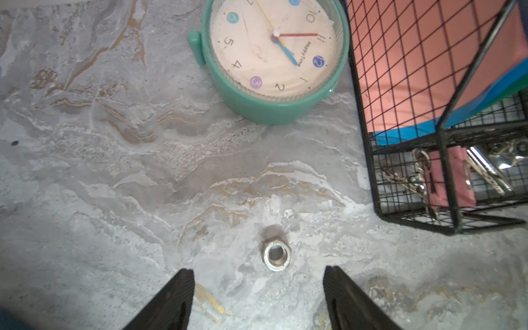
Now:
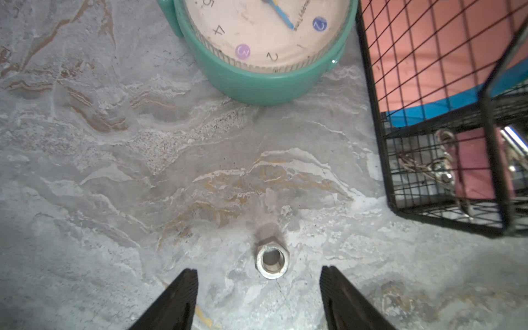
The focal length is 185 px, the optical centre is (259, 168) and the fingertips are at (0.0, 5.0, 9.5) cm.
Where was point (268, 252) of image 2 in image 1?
[273, 249]
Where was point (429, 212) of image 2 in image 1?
[407, 217]
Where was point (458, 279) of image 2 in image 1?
[433, 275]
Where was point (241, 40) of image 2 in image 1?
[254, 73]
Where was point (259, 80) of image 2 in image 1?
[269, 106]
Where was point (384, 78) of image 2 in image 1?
[370, 105]
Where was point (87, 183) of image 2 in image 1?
[118, 187]
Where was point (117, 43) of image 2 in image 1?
[147, 68]
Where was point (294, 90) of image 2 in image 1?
[297, 113]
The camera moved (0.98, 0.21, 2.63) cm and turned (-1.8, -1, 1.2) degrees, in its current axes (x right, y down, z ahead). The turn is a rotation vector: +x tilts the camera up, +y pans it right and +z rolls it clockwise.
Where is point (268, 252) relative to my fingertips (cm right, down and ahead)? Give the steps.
Same point in image 1: (273, 249)
Lens distortion: small, but non-square pixels can throw off triangulation
Depth by eye: about 14.2 cm
Right of the camera: about 0.7 cm
Down from the camera: about 6.0 cm
From the fingertips = (right, down, depth) - fingertips = (0.7, 6.0, 14.2) - (0.0, 5.0, 9.5) = (0.7, 1.0, 4.7) cm
If I closed now, would that point be between the fingertips? no
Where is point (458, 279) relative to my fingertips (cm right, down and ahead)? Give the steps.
Same point in image 1: (433, 275)
Lens distortion: small
Without the rotation = (433, 275) rotated by (1.8, 1, -1.2) degrees = (438, 265)
Parallax in x = 438 - 458 = -20 px
Pixels from centre = 438 - 259 = 179 px
Depth = (focal length * move right - pixels from centre * move ahead) / parallax = (185 * 0.98 - 179 * 2.63) / (-20) = (181.3 - 470.77) / (-20) = -289.47 / (-20) = 14.5 cm
Right of the camera: about 15.7 cm
Down from the camera: about 8.1 cm
From the fingertips = (right, down, depth) - fingertips = (15.7, 8.1, 14.5) - (0.0, 5.0, 9.5) = (15.7, 3.1, 5.0) cm
If I closed now, would that point be between the fingertips? no
